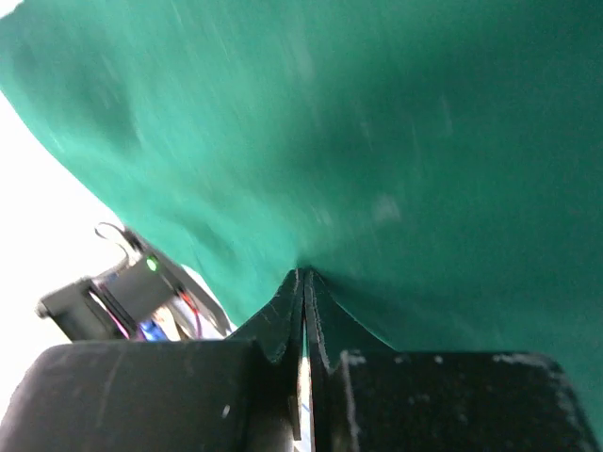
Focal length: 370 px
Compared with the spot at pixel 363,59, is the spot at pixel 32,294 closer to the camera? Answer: No
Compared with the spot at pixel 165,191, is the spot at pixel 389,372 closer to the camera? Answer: Yes
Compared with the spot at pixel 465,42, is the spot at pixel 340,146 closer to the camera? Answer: No
